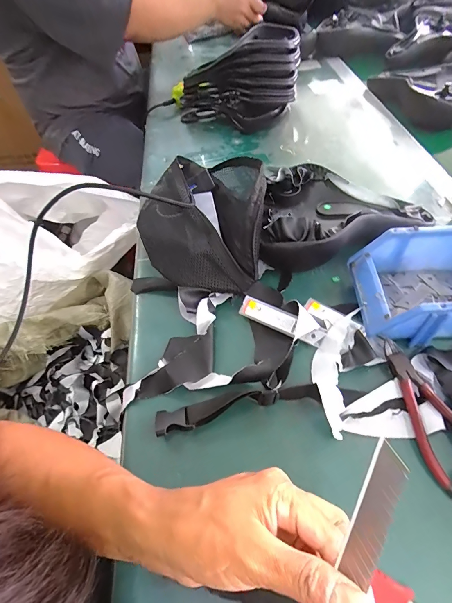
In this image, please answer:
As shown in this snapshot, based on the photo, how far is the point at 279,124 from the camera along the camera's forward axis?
74.9 cm

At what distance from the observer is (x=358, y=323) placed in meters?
0.389

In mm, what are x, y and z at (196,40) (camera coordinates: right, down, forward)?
(-102, -906, 1131)

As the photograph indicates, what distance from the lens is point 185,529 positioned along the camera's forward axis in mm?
179

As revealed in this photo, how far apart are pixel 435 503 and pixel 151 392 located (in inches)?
11.54

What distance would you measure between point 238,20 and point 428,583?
4.636 feet

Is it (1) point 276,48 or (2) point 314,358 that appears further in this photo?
(1) point 276,48

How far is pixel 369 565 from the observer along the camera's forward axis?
16.1cm

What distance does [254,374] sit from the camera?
359 mm

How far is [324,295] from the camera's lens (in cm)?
46.3

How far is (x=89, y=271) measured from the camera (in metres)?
0.841

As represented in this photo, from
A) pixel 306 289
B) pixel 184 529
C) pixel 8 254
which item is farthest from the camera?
pixel 8 254

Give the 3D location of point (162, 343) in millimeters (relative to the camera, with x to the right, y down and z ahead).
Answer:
(-83, 55, 425)

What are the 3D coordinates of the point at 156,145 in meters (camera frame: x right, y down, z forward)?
(-0.150, -0.339, 0.707)

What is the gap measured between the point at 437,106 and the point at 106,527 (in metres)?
0.865

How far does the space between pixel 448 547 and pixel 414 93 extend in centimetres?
77.0

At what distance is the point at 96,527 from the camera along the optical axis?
21.4 centimetres

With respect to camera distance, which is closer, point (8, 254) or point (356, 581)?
point (356, 581)

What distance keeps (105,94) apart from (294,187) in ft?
2.735

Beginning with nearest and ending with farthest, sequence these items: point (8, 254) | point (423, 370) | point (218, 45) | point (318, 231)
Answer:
point (423, 370), point (318, 231), point (8, 254), point (218, 45)

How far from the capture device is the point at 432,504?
292 mm

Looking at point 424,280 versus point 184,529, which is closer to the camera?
point 184,529

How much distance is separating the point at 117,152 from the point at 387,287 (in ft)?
3.185
